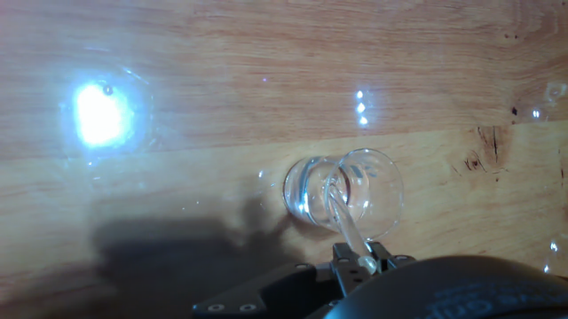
The distance of the surface at <179, 276> from the surface at <343, 156> is about 187 millimeters.
The distance from the camera to the surface at <146, 283> comes out to 328 millimeters.
In camera coordinates, the surface at <343, 156> has a depth of 396 millimeters.
The z-distance from the camera to the surface at <253, 240> is 363 millimeters.
In the comparison between the surface at <367, 134> and the surface at <179, 276>, the closer to the camera is the surface at <179, 276>.
Looking through the camera, the surface at <419, 231> is about 436 millimeters away.
